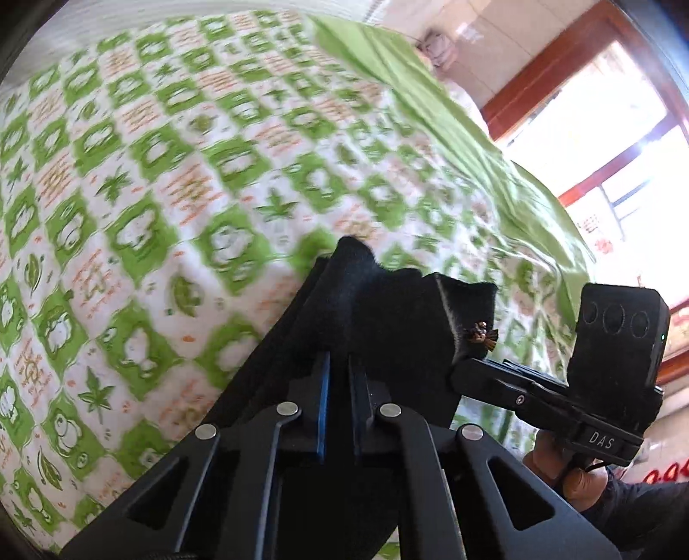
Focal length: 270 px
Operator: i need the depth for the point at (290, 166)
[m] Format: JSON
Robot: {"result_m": 0.186}
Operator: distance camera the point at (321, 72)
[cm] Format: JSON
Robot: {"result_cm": 22.2}
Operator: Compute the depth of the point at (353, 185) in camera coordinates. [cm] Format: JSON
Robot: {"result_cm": 20.6}
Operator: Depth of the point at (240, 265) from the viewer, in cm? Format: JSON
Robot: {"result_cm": 15.0}
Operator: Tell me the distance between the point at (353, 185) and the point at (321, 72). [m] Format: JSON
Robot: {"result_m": 0.160}
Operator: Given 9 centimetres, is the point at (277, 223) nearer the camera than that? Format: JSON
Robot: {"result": false}
